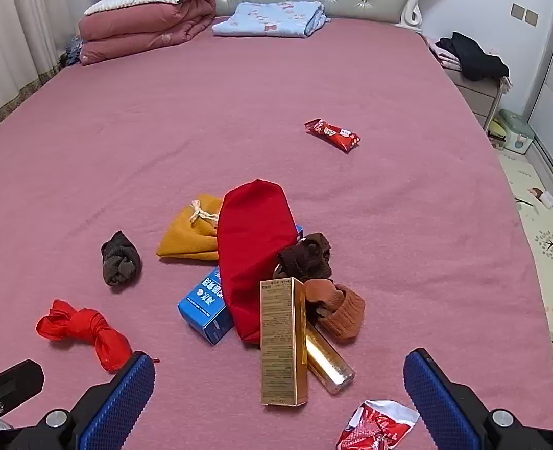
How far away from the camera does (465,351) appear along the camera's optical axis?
0.30 meters

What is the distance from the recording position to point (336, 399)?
281 mm

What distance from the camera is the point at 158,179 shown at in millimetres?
525

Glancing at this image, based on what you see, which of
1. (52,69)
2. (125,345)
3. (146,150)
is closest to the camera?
(125,345)

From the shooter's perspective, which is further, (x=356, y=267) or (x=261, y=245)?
(x=356, y=267)

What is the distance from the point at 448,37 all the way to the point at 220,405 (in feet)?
6.54

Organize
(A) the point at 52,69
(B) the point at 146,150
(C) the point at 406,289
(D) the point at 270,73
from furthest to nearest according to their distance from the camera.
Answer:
(A) the point at 52,69
(D) the point at 270,73
(B) the point at 146,150
(C) the point at 406,289

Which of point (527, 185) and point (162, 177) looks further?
point (527, 185)

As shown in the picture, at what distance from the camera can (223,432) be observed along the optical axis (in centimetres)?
26.1

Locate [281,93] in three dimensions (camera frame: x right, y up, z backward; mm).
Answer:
(11, 325, -728)

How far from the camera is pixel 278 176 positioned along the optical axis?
511 millimetres

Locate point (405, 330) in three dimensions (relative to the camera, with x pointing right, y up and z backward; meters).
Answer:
(0.152, -0.120, -0.329)

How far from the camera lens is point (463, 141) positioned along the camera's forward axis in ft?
1.98

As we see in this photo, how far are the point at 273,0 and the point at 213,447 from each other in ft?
5.95

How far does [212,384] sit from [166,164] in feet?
1.32

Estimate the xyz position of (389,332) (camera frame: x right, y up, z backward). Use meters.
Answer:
(0.131, -0.120, -0.329)

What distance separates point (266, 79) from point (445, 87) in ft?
1.80

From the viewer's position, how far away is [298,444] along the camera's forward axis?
25.2cm

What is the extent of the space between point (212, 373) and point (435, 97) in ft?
2.81

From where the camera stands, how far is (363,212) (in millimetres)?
452

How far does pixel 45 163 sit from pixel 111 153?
0.22m

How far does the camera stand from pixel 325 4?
52.51 inches

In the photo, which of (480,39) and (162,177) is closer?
(162,177)
